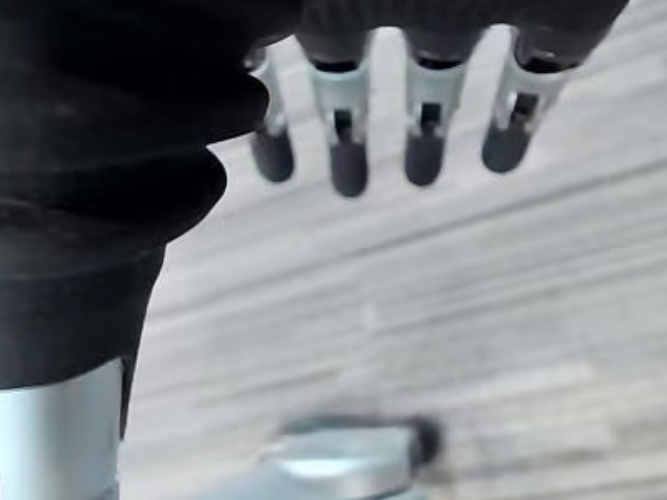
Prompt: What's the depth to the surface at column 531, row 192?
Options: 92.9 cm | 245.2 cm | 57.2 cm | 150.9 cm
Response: 57.2 cm

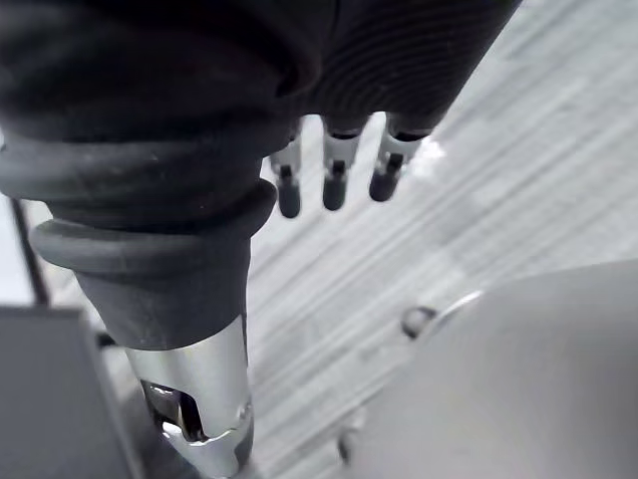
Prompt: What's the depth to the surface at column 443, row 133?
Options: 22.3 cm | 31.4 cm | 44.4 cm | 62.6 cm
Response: 62.6 cm

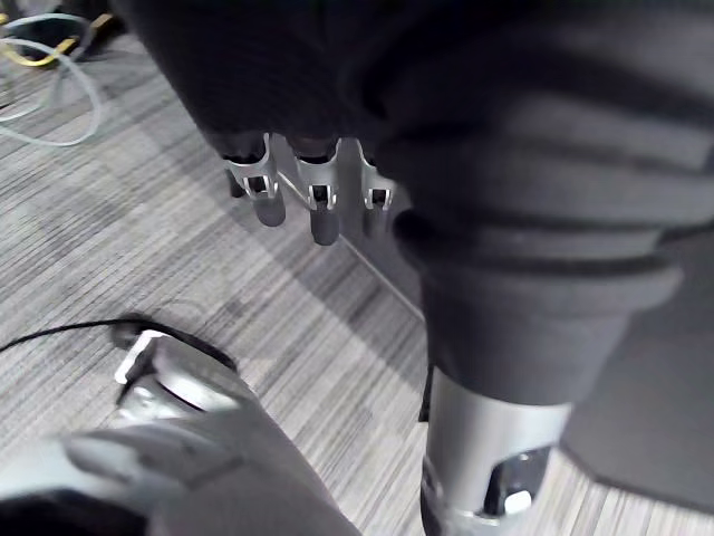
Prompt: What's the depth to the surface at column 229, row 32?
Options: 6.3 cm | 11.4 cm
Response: 6.3 cm

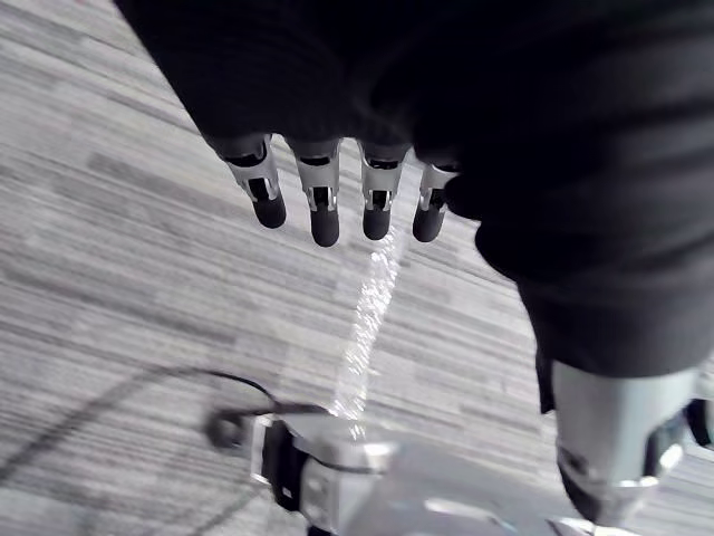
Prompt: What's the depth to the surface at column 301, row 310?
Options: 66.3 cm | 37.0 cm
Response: 66.3 cm

